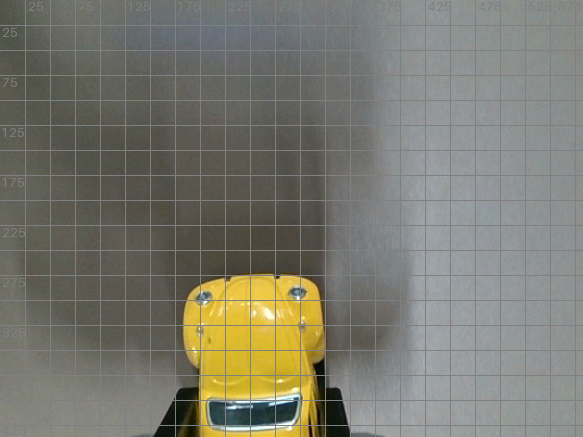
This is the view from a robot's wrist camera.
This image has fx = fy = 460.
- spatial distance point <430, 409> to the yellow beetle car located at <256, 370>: 7.6cm
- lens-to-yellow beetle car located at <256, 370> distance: 13.2cm
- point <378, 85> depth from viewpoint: 15.2cm
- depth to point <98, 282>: 16.4cm
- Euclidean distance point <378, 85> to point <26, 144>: 12.2cm
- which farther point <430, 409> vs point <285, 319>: point <430, 409>
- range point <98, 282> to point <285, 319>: 7.3cm
